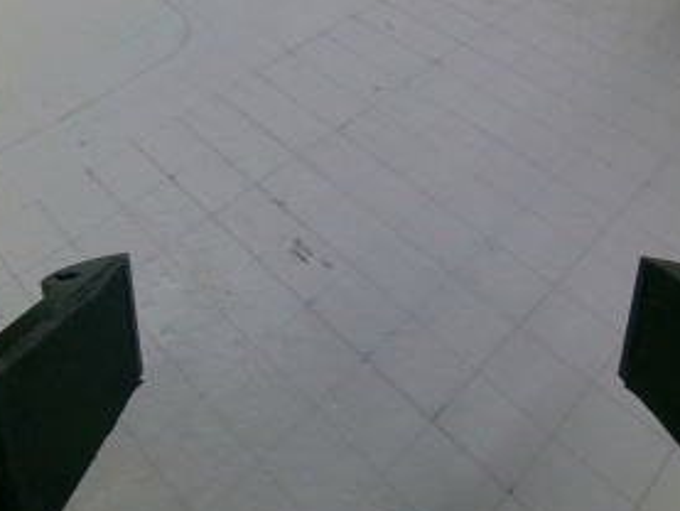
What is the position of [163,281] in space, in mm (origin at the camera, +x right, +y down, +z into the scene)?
(-55, 8, 165)

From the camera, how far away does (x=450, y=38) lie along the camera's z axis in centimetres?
23.8

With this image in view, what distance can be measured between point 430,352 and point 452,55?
140mm

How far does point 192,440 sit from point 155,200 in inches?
3.33

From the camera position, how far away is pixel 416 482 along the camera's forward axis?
135 millimetres

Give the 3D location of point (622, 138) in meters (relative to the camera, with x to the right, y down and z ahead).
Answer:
(0.108, -0.045, 0.206)

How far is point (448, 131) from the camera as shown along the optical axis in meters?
0.205

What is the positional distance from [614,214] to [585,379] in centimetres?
6.4

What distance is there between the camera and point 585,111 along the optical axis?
0.213 m

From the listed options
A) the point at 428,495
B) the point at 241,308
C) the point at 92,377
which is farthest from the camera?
the point at 241,308

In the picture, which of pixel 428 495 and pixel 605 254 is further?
pixel 605 254

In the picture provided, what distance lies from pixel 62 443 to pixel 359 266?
4.41 inches

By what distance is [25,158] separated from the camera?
0.627 feet

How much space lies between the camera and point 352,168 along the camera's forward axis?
0.193 meters

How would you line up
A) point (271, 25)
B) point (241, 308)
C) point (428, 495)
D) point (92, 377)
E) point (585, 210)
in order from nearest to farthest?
1. point (92, 377)
2. point (428, 495)
3. point (241, 308)
4. point (585, 210)
5. point (271, 25)

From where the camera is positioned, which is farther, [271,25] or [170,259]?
[271,25]

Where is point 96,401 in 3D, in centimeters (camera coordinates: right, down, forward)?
(-3.6, 2.2, 7.8)

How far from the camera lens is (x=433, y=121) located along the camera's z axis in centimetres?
20.8

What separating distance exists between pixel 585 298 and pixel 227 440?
11.4cm

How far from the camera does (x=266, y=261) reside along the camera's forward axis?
17.0cm

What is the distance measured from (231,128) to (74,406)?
0.148 meters

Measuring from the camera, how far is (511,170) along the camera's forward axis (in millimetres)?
195

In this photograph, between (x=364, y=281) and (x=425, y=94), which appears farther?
(x=425, y=94)
